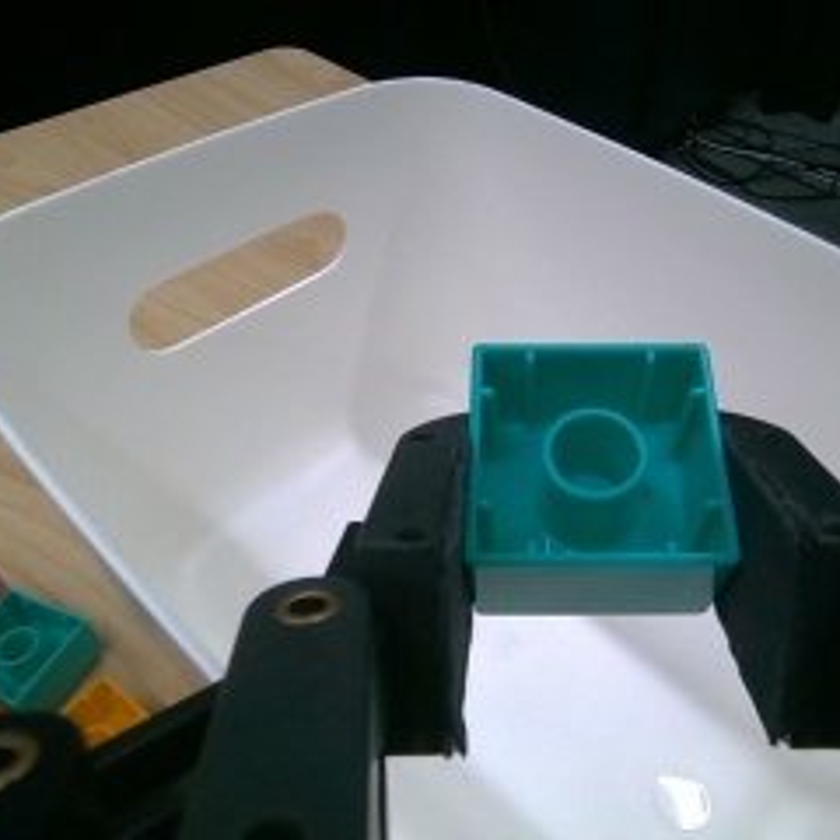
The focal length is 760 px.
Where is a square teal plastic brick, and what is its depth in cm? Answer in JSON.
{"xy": [603, 537], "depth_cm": 9.6}
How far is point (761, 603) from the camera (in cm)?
8.2
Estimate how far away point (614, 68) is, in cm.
151.4
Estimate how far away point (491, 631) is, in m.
0.28
